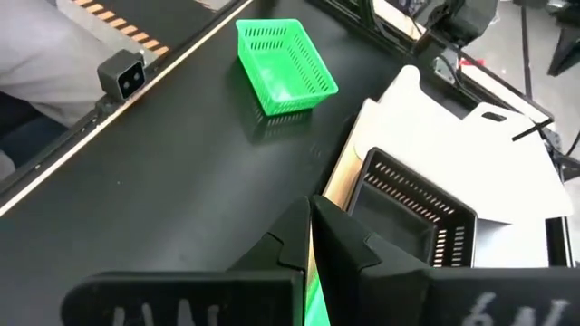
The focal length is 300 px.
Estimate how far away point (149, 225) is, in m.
0.329
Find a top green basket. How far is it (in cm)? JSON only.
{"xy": [291, 78], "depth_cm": 50.9}
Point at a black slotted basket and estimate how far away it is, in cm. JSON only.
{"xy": [420, 217], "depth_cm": 40.8}
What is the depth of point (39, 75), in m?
0.579
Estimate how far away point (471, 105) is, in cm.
65.7
